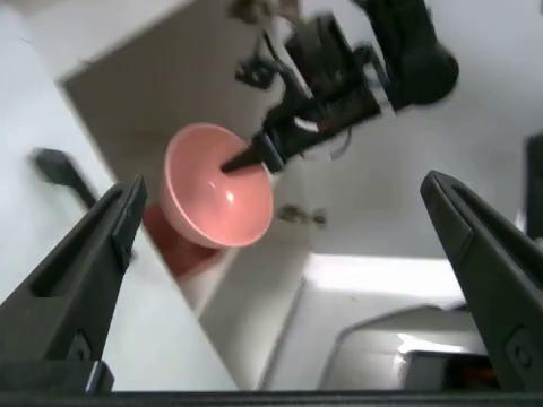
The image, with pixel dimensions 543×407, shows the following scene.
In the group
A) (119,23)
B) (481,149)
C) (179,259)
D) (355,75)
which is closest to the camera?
(119,23)

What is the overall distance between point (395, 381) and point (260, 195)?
1.034ft

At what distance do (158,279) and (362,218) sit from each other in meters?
0.511

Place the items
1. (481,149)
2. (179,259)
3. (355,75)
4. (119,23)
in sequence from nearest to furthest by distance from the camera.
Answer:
(119,23) → (355,75) → (179,259) → (481,149)

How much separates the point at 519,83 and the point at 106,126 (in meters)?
0.763

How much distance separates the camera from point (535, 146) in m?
0.473

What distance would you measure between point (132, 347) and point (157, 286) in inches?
2.17

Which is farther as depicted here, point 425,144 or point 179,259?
point 425,144

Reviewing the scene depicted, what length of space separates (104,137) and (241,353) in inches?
21.23

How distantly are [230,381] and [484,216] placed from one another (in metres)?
0.463

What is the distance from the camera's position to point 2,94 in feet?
0.646

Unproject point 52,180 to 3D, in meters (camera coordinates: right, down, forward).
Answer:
(-0.137, -0.014, 0.228)

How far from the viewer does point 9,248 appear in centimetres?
20.7

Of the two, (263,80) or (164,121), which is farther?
(164,121)

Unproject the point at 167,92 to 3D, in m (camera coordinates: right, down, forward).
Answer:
(-0.195, -0.209, 0.695)

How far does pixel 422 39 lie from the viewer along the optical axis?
13.47 inches

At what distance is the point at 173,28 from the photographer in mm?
598

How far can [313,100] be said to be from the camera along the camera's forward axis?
403 millimetres

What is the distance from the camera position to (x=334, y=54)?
0.383 m

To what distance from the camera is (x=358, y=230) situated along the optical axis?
2.568ft

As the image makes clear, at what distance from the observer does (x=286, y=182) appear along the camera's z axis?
2.437 feet

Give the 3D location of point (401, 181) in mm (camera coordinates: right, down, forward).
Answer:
(235, -39, 684)
